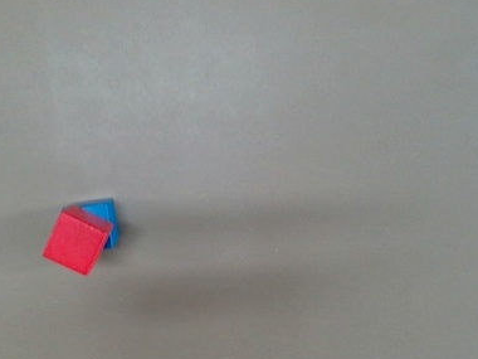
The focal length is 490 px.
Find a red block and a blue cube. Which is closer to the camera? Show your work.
Red block: at (81, 233), depth ≈ 46.4 cm
Blue cube: at (102, 208), depth ≈ 51.5 cm
Compare the depths: 46.4 < 51.5
Closer to the camera: red block
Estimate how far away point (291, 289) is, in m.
0.569
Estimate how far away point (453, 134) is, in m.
0.538
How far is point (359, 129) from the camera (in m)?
0.539
